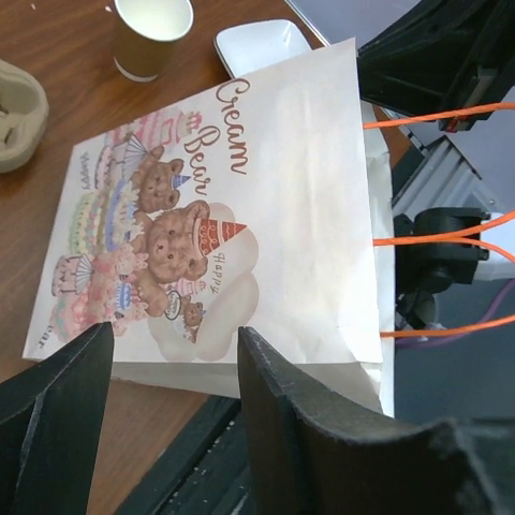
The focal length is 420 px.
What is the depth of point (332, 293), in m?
0.23
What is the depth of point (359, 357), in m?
0.21
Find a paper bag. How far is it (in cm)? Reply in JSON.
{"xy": [212, 217], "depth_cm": 28.4}
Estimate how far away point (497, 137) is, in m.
0.66
